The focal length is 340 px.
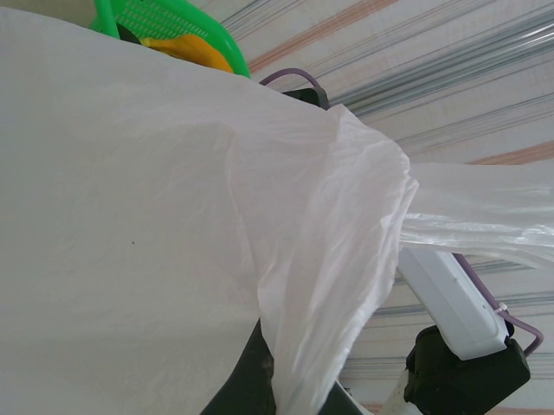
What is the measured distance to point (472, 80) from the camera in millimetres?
794

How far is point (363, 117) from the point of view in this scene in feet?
3.011

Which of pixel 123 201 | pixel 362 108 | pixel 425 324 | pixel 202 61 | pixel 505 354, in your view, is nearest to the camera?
pixel 123 201

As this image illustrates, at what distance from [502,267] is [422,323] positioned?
21.4 centimetres

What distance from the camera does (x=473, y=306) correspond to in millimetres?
334

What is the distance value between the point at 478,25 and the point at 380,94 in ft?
0.826

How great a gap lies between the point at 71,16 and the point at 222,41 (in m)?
0.196

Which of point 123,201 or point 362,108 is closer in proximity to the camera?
point 123,201

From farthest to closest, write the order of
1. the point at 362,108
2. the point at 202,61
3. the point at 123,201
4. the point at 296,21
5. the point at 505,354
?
the point at 362,108, the point at 296,21, the point at 202,61, the point at 505,354, the point at 123,201

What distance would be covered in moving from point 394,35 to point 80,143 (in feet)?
2.243

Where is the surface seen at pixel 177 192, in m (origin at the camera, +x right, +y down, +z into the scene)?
(-0.065, -0.009, 0.226)

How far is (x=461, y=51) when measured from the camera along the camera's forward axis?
0.769 metres

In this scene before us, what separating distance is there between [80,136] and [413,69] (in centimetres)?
81.2

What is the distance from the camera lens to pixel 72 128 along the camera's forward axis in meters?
0.233

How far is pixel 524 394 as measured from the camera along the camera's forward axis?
66.7cm

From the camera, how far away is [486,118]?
773 mm

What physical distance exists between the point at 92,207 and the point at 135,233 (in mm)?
36

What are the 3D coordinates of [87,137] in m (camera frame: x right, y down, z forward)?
(-0.129, -0.047, 0.233)

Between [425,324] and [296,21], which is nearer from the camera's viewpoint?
[296,21]

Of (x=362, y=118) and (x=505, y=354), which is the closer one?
(x=505, y=354)

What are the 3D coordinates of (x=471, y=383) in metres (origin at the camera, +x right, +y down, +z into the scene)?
(0.205, 0.185, 0.346)

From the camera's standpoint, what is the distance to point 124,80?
0.242 metres

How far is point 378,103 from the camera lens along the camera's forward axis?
89.4 cm
